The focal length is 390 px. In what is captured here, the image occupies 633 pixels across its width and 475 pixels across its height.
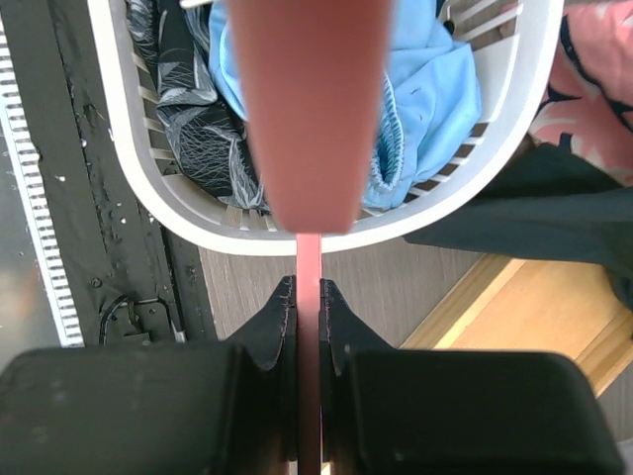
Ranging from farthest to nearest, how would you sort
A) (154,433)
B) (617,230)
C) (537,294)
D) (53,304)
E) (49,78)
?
(537,294), (53,304), (49,78), (617,230), (154,433)

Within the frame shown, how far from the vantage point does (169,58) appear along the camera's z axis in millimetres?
271

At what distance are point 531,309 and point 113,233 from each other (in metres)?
0.522

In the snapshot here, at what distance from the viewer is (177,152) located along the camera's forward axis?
299mm

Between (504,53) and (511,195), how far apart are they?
0.173 m

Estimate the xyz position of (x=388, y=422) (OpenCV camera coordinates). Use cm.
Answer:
(0.7, 1.7, 3.6)

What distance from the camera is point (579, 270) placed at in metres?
0.511

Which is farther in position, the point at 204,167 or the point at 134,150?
the point at 204,167

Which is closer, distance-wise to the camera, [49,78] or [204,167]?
[204,167]

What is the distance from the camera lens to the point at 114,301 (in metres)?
0.417

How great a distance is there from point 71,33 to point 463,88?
1.209 feet

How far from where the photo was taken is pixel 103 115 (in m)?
0.388

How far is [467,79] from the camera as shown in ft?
1.045

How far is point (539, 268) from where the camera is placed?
50.1 centimetres

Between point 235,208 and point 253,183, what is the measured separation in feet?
0.114

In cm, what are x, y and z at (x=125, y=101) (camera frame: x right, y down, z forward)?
(-12.3, -8.6, 24.5)

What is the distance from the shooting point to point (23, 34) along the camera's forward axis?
0.362m
